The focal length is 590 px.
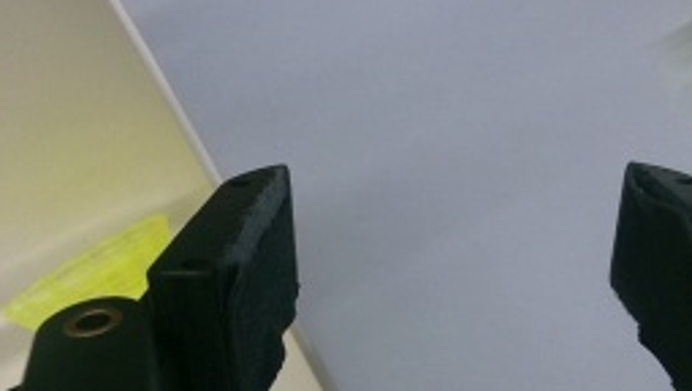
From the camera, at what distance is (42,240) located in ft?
0.859

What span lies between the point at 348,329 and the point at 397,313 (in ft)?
0.075

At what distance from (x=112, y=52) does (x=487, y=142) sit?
0.563 feet

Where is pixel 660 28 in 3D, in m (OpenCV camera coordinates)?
(0.170, -0.090, 0.305)

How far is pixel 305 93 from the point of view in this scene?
0.296 m

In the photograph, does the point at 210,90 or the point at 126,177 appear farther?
the point at 210,90

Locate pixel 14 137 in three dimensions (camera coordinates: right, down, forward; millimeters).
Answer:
(-109, -19, 211)

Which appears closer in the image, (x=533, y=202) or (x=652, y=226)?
(x=652, y=226)

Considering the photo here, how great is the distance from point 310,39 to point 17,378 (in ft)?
0.655

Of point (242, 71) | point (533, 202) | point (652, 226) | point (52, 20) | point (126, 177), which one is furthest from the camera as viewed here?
point (242, 71)

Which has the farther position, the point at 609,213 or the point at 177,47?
the point at 177,47

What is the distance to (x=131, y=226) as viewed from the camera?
10.48 inches

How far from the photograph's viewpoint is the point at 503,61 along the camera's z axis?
0.984ft

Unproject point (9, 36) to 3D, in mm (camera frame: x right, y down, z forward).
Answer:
(-90, -43, 174)

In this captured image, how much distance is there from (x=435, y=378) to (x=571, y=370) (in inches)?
2.44

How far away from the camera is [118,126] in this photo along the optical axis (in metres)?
0.222

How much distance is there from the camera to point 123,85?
0.199 m

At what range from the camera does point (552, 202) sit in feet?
0.907

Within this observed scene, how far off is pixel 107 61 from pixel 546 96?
0.203 m

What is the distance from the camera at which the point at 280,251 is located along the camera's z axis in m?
0.098

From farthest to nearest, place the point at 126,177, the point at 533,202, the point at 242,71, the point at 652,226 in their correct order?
the point at 242,71 > the point at 533,202 > the point at 126,177 > the point at 652,226

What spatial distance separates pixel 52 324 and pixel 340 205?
8.07 inches

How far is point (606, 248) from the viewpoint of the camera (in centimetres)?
26.9
